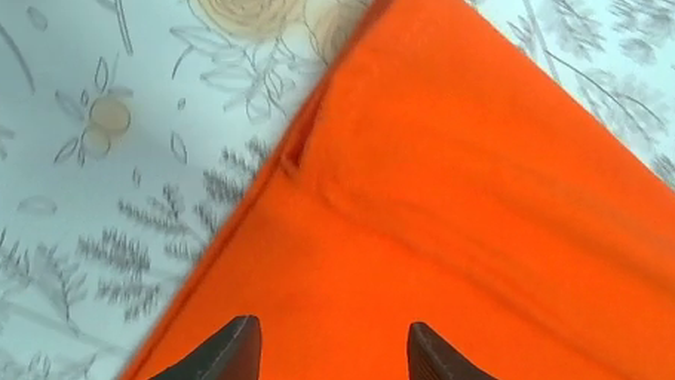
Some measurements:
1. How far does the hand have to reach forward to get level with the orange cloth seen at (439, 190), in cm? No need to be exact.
approximately 8 cm
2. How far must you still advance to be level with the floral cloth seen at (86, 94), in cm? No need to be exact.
approximately 8 cm
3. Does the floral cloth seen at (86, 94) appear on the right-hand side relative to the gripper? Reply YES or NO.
NO
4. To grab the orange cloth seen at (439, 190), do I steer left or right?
right
